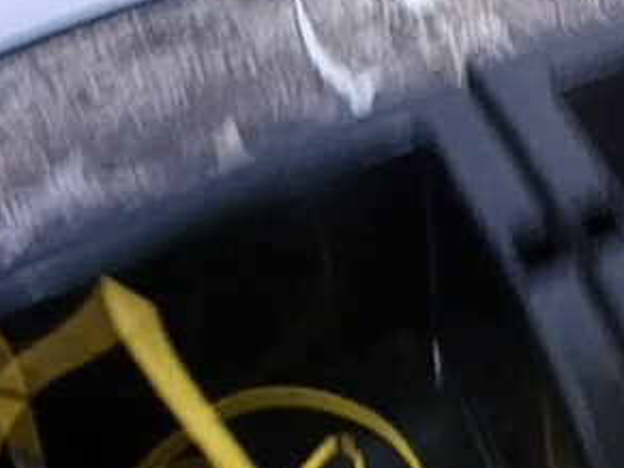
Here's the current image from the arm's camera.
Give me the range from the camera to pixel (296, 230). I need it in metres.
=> I'd say 0.119 metres.
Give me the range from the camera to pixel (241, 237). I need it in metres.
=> I'd say 0.115 metres.
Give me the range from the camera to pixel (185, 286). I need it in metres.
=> I'd say 0.122 metres.
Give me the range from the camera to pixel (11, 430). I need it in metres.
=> I'd say 0.123 metres.
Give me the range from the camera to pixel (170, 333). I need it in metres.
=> I'd say 0.132 metres.
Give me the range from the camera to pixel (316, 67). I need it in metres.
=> I'd say 0.221 metres.
